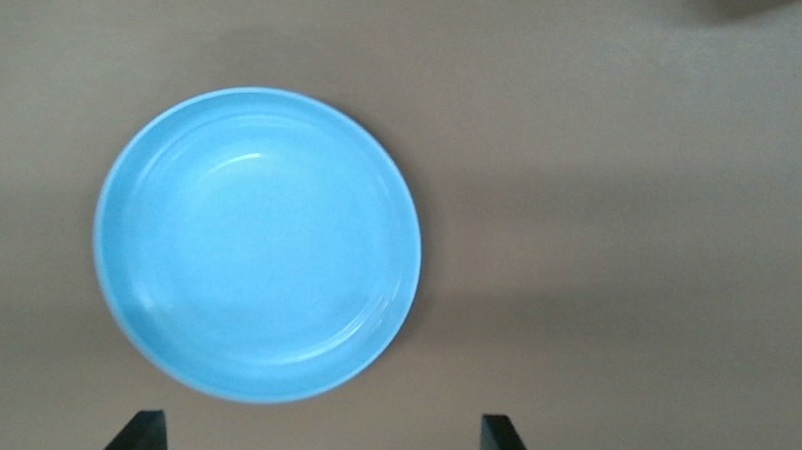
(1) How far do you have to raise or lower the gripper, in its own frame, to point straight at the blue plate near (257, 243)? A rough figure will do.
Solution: Roughly 3 cm up.
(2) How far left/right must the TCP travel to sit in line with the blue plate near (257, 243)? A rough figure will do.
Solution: 6 cm to the left to line up with the blue plate near (257, 243).
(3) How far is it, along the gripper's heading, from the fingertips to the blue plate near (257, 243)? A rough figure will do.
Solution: 18 cm in the pointing direction.
